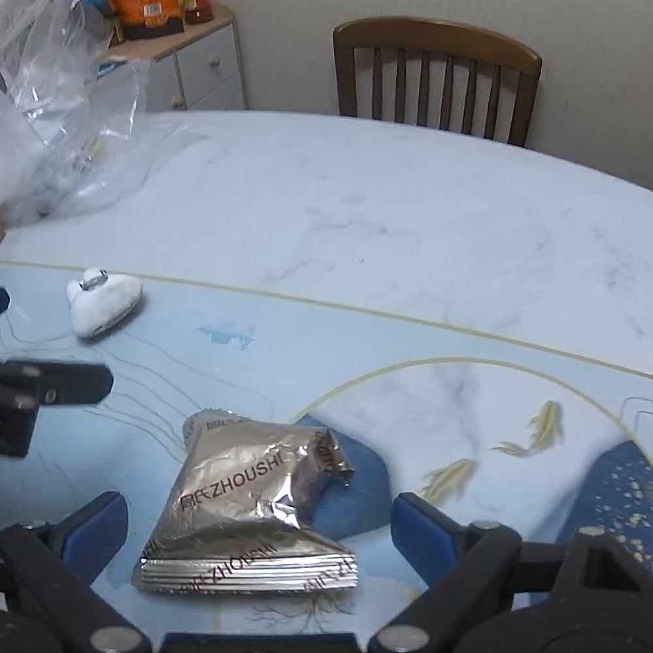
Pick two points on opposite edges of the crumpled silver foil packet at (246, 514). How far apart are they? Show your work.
Actual span ≈ 7.2 cm
Edges: (244, 593), (249, 419)
Span in pixels = sqrt((249 - 244)^2 + (593 - 419)^2) = 174 px
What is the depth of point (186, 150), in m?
0.467
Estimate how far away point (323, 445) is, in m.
0.202
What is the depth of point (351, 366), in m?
0.271
